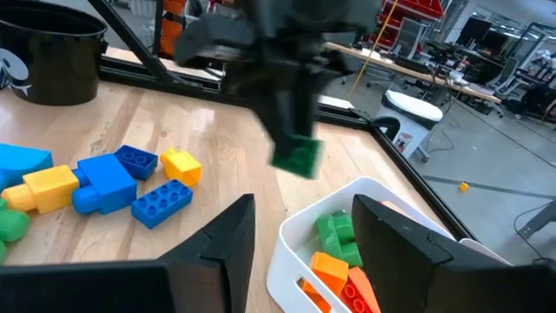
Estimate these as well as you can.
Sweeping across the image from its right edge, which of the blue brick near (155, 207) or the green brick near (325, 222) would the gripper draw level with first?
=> The green brick
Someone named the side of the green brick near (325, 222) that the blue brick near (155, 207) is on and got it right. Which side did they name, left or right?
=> Left
